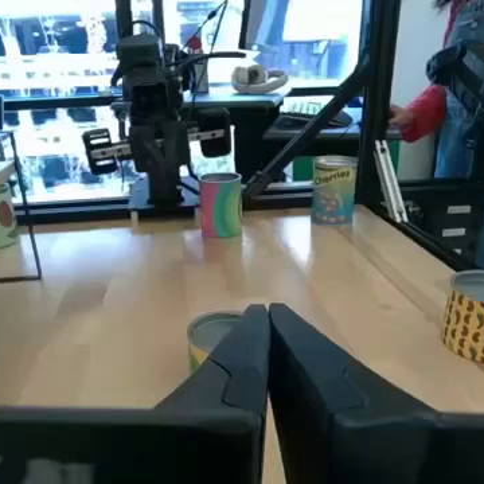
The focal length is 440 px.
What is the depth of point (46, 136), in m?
2.490
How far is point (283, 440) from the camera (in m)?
0.086
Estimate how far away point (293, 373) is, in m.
0.076
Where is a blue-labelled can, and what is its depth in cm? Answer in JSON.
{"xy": [334, 167], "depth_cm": 65.6}
